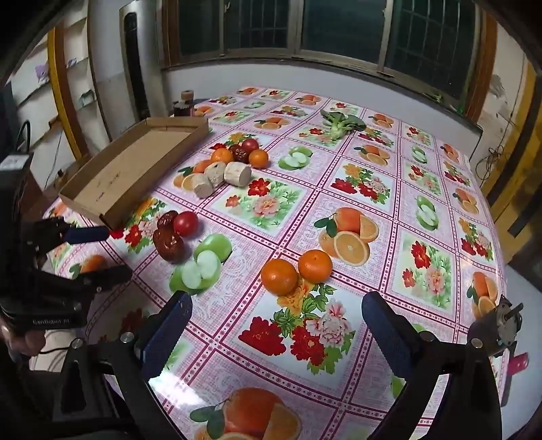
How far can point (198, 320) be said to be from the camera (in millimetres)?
174

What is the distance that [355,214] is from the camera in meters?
0.272

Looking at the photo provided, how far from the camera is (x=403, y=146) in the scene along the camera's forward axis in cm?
43.8

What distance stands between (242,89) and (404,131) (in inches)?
23.99

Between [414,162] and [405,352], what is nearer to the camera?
[405,352]

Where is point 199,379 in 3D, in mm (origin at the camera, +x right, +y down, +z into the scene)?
(-64, 122, 133)

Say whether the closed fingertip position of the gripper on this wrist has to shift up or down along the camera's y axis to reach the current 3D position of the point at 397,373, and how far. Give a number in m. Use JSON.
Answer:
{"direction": "down", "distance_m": 0.020}

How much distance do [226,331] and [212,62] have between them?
1939 millimetres

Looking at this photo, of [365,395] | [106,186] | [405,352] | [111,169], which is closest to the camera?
[405,352]

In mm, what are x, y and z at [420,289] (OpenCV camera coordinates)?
(174, 68, 202)

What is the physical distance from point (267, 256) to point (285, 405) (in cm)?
15.2

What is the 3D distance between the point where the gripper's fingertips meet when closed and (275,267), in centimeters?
6.2

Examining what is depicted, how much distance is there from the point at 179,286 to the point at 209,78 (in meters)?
1.906

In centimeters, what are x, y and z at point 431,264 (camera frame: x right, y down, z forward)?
(20.8, 4.3, 22.1)

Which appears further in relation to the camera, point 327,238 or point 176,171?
point 176,171

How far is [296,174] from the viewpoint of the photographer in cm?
32.1

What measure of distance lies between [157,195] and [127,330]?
0.677 ft

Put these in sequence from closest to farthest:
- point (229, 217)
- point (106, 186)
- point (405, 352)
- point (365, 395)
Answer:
point (405, 352)
point (365, 395)
point (229, 217)
point (106, 186)

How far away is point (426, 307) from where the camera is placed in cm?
18.6

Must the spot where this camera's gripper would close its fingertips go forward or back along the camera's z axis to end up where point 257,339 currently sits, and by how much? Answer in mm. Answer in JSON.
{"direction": "forward", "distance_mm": 38}

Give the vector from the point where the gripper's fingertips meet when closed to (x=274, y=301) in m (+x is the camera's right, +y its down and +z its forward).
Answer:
(-0.002, 0.029, 0.065)

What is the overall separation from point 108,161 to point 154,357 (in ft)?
1.564

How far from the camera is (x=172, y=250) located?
0.199 metres

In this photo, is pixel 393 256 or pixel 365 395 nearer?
pixel 365 395

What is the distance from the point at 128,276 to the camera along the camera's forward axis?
0.150 meters

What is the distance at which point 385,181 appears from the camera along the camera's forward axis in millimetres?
326

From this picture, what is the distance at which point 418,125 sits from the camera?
973 millimetres
